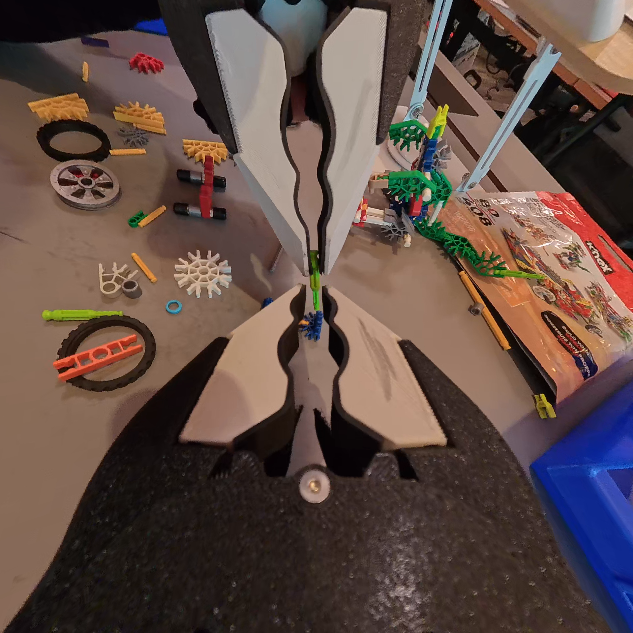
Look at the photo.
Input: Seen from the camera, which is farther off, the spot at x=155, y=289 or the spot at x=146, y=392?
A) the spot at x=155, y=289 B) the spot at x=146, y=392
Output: A
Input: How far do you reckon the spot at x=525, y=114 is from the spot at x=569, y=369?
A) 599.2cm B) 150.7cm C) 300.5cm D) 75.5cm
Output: C
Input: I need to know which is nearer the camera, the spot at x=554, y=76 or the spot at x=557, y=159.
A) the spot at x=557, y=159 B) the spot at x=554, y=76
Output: A
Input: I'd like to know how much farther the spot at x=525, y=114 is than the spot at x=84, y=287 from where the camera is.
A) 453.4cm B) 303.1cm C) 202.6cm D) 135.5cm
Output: C
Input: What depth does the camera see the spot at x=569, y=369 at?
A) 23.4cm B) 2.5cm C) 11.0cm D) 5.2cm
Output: A
